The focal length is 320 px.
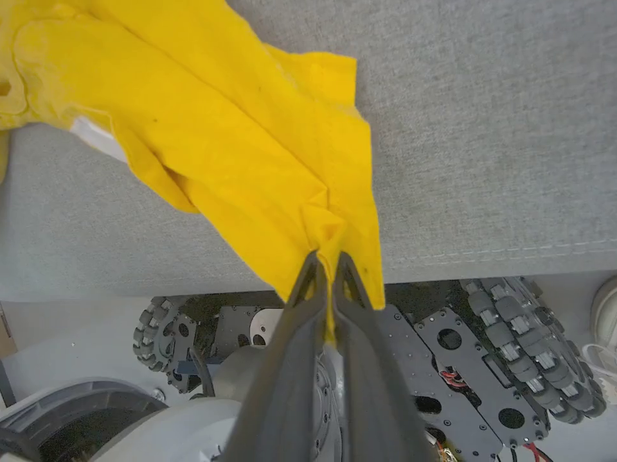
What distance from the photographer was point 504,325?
0.262 metres

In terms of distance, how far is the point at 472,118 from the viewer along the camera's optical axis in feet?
0.372

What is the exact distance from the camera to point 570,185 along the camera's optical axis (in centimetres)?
11.2

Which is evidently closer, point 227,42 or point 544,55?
point 544,55

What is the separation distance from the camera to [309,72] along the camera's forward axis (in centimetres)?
12.1

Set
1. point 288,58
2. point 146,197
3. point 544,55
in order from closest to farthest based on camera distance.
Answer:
point 544,55 < point 288,58 < point 146,197

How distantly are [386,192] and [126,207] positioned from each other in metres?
0.168

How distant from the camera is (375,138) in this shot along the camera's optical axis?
129mm

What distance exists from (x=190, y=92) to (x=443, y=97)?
105 mm

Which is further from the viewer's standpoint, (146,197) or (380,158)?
(146,197)

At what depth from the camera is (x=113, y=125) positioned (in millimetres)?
148

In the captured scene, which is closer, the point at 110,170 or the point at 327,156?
the point at 327,156

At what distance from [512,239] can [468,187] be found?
0.029m

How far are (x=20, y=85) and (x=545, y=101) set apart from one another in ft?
0.864

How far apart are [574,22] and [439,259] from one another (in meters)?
0.098

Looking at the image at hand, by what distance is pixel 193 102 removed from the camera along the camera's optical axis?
0.139 metres

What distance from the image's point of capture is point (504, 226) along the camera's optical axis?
127 millimetres

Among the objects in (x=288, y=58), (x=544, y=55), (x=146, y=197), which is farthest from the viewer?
(x=146, y=197)

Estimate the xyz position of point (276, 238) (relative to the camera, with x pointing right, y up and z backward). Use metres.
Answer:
(-0.014, -0.003, -0.140)

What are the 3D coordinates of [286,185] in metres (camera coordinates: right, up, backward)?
(-0.009, 0.019, -0.131)

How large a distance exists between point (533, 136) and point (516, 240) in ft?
0.139

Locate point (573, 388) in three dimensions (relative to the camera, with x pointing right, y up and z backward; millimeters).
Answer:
(200, -119, -227)

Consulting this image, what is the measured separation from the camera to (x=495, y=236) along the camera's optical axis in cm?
13.0
